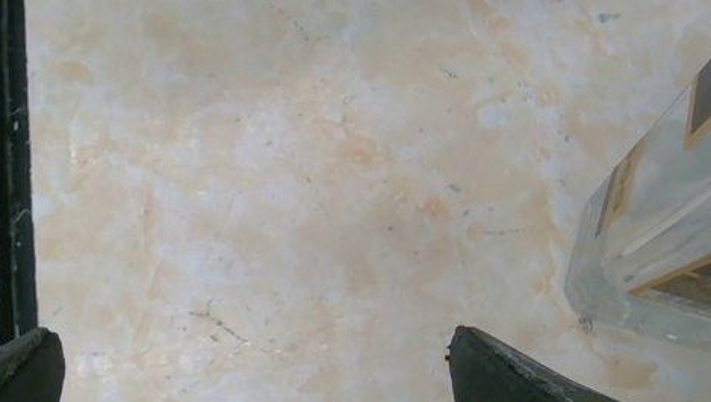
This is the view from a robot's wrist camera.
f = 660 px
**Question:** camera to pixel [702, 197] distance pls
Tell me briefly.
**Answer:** 0.172 meters or so.

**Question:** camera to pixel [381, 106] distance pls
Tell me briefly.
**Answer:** 0.343 meters or so.

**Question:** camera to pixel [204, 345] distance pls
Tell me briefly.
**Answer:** 0.310 meters or so.

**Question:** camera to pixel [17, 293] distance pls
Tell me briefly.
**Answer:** 0.323 meters or so.

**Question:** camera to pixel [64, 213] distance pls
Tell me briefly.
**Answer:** 0.336 meters or so.

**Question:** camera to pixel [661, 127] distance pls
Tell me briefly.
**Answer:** 0.227 meters or so.

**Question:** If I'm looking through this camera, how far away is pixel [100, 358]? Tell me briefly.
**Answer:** Maybe 0.311 meters.

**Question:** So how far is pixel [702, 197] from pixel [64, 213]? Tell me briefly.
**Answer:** Straight line: 0.291 meters.

